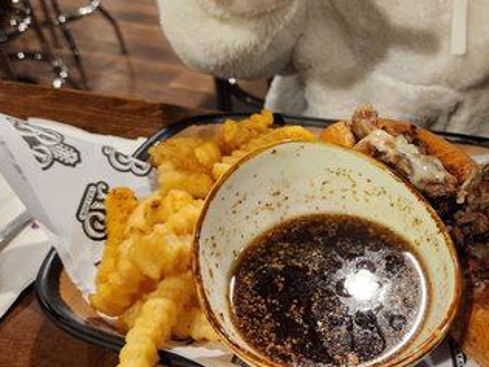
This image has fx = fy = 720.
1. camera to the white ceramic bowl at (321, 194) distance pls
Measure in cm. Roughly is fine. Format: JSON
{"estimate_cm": 38}
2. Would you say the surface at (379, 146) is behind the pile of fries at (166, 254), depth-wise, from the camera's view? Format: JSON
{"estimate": true}
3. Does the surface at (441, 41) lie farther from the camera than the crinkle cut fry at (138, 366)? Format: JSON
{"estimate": true}
